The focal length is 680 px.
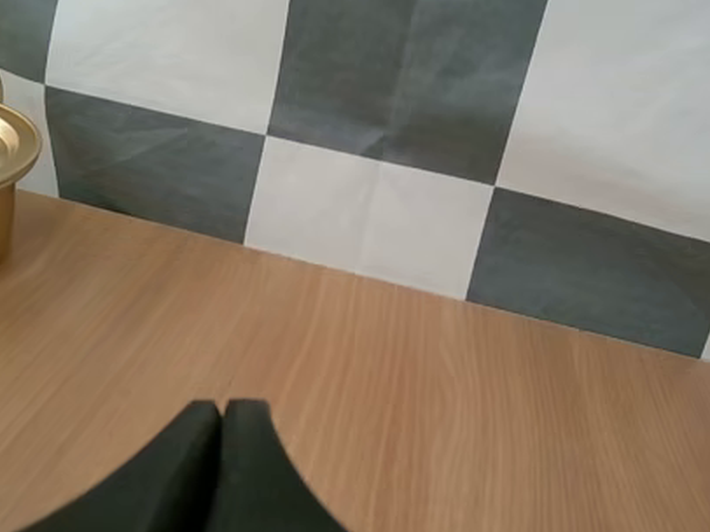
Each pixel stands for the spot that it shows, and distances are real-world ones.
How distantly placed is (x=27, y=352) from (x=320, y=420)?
15.2cm

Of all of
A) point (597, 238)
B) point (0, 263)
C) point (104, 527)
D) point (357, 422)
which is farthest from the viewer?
point (597, 238)

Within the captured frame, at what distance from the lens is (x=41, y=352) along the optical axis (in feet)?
1.096

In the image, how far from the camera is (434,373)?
39.0 cm

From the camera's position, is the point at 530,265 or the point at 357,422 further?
the point at 530,265

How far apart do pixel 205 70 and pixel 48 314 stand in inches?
7.60

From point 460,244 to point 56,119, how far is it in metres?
0.294

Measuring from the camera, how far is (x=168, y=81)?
17.78 inches

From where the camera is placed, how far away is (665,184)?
0.421m

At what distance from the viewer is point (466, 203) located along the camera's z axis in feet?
1.491

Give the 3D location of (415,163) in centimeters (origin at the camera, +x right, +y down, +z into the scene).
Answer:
(3.9, -6.8, 45.2)

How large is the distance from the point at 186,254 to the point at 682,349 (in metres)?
0.333

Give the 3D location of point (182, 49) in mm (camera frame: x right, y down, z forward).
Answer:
(-116, -146, 445)

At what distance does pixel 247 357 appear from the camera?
0.366 meters

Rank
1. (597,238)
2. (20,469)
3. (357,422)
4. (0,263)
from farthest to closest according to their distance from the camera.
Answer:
(597,238) → (0,263) → (357,422) → (20,469)

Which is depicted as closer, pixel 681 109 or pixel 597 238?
pixel 681 109

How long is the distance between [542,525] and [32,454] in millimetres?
224

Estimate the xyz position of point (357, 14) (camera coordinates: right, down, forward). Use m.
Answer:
(0.001, -0.160, 0.426)

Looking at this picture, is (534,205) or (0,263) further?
(534,205)

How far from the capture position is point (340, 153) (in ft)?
1.498

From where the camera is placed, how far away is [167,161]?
46.4 centimetres

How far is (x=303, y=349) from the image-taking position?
38.5 cm

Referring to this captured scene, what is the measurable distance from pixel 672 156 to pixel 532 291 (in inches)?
4.67
